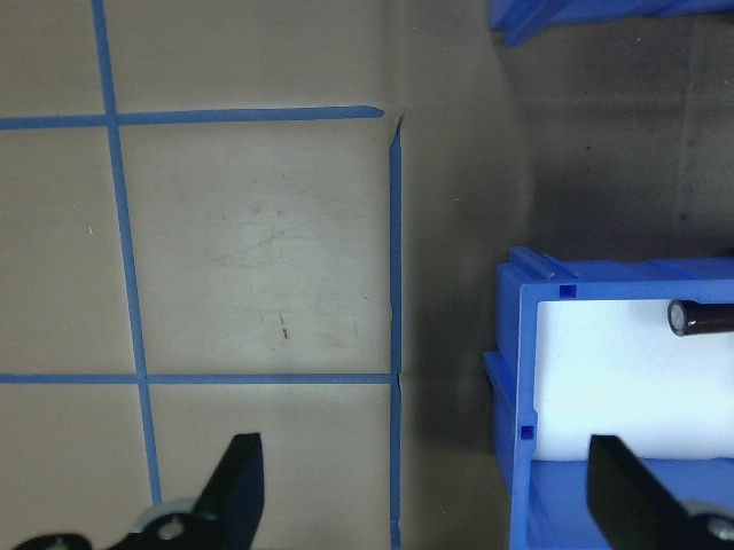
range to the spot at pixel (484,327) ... 18.7 inches.
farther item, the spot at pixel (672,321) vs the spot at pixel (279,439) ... The spot at pixel (279,439).
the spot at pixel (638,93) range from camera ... 16.8 inches.
